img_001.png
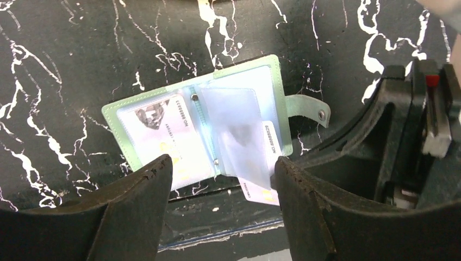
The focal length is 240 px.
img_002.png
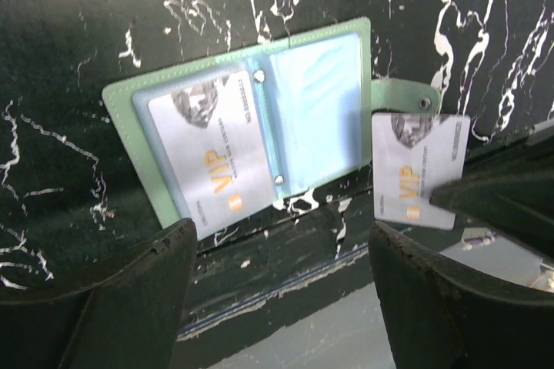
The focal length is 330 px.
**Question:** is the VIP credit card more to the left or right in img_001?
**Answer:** Left.

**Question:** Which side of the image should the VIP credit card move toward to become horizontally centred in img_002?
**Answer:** Left.

